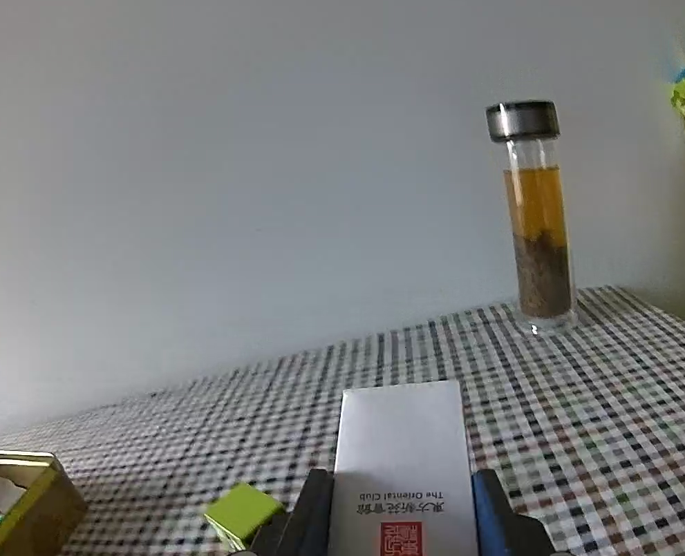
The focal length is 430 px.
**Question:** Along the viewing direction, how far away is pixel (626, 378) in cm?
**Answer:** 26.1

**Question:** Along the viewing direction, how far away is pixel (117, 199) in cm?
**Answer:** 44.8

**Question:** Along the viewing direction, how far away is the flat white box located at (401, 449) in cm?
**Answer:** 11.4

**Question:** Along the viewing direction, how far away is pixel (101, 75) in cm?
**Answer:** 41.4

